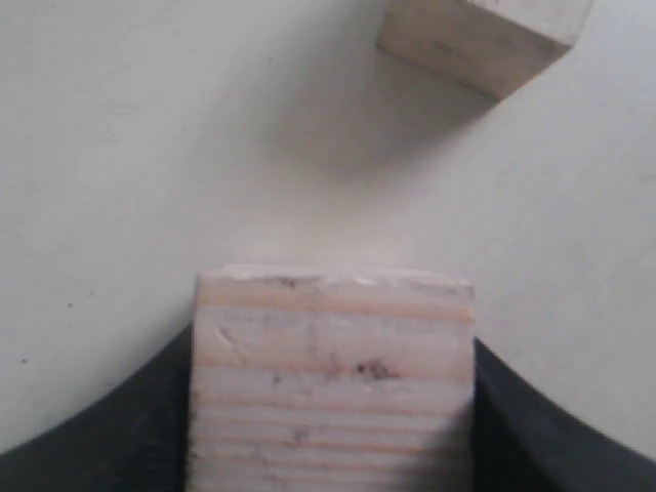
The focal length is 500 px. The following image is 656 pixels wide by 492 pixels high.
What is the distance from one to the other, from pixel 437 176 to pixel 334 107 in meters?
0.035

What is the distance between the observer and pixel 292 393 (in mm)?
84

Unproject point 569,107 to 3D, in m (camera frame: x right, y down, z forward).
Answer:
(0.070, -0.033, 0.146)

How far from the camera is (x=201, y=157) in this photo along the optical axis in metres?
0.139

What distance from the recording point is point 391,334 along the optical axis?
0.087 meters

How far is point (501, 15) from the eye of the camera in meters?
0.110

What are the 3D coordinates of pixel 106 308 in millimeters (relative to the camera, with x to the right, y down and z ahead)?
(-59, 23, 135)

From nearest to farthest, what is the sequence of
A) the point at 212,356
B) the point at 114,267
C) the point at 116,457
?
the point at 116,457 < the point at 212,356 < the point at 114,267

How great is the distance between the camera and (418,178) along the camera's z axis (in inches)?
5.60

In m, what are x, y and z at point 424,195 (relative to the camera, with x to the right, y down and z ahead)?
(0.028, -0.008, 0.142)

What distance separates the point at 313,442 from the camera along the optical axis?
0.069m

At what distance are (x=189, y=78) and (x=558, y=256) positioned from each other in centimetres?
11.5

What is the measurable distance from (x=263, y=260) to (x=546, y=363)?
0.083 meters

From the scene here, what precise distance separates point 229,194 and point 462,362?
0.079 meters

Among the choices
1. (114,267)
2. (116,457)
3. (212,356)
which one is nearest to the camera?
(116,457)

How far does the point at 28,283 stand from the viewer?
135 millimetres

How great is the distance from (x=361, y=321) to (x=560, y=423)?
1.31 inches

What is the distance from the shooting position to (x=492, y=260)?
14.2 cm

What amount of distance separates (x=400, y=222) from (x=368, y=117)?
31 millimetres

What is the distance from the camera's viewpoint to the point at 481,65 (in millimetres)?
132

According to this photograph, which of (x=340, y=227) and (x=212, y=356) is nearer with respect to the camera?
(x=212, y=356)

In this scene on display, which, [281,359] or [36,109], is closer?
[281,359]

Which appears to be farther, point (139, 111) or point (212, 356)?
point (139, 111)
